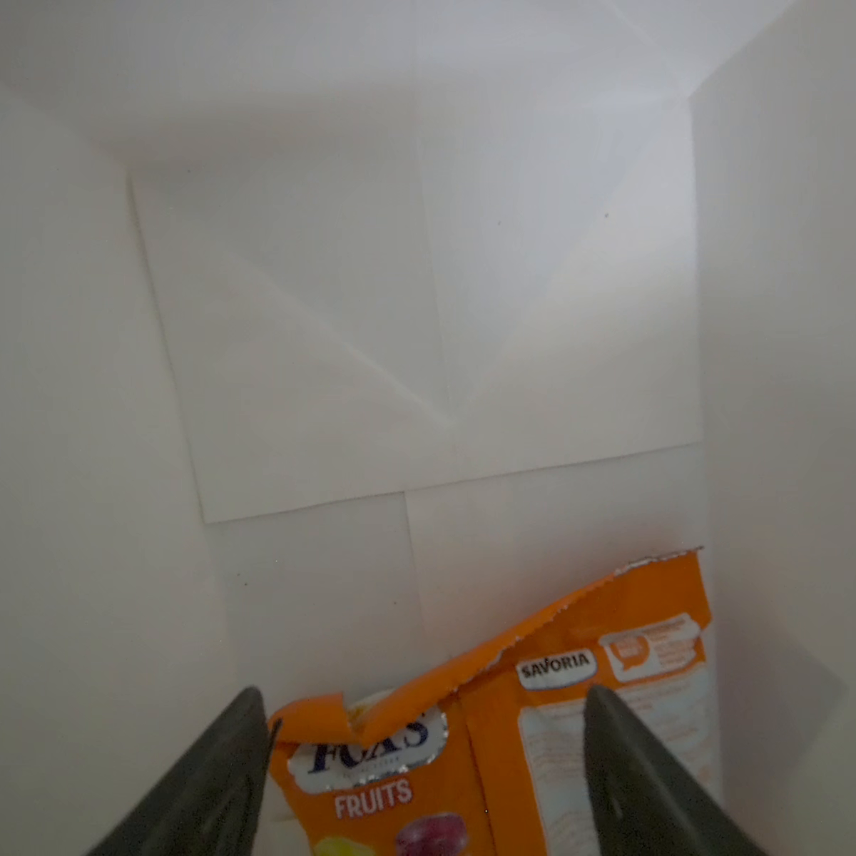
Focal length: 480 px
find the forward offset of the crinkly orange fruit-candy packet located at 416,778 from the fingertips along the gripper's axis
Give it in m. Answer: around 0.011 m
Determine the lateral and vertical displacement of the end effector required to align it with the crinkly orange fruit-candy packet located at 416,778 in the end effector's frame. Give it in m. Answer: left 0.002 m / down 0.041 m
